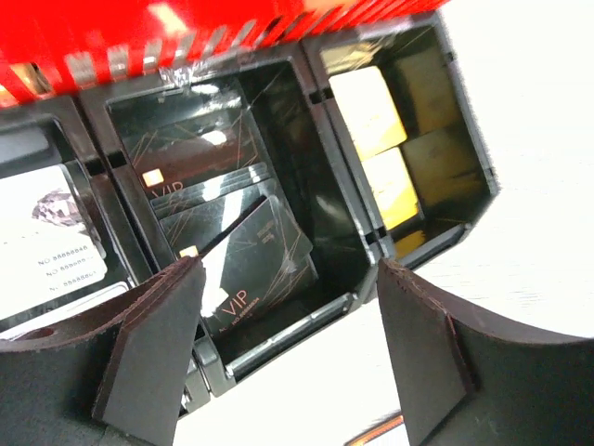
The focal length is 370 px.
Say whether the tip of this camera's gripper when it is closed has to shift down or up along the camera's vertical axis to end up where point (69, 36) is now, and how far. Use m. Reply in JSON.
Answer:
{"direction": "up", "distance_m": 0.082}

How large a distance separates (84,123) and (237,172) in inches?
4.28

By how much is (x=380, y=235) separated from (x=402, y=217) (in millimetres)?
110

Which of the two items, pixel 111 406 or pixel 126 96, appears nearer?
pixel 111 406

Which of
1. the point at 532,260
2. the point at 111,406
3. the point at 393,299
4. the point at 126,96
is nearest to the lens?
the point at 111,406

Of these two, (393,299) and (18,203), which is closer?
(393,299)

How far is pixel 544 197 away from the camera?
417 mm

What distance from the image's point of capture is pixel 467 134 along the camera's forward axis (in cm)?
26.8

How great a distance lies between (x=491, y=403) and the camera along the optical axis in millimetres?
66

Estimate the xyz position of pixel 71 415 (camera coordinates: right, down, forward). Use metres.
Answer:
(-0.039, 0.033, 0.062)

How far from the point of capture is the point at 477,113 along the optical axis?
0.379 meters

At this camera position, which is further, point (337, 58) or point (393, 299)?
point (337, 58)

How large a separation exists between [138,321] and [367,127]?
24.1 cm

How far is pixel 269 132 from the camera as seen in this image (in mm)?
257

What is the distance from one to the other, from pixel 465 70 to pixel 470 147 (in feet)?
0.506

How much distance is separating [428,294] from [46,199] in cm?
20.4

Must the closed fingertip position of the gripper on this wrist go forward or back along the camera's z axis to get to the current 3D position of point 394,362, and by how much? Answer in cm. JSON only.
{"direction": "back", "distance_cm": 2.4}

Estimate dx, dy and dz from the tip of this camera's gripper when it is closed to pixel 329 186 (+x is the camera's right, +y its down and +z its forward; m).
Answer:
(0.023, -0.042, 0.074)

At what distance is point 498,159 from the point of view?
0.388 m

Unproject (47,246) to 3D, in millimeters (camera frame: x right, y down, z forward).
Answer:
(-138, 12, 199)

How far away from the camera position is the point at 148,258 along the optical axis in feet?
0.556

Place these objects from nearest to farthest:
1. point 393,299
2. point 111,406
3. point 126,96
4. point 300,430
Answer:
1. point 111,406
2. point 393,299
3. point 126,96
4. point 300,430

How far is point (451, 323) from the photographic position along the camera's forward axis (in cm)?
8.2

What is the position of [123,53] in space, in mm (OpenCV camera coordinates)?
(-71, -70, 147)

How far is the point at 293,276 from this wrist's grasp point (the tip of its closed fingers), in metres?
0.124

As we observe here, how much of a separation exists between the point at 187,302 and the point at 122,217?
6.4 cm

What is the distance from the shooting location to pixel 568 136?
0.444 metres
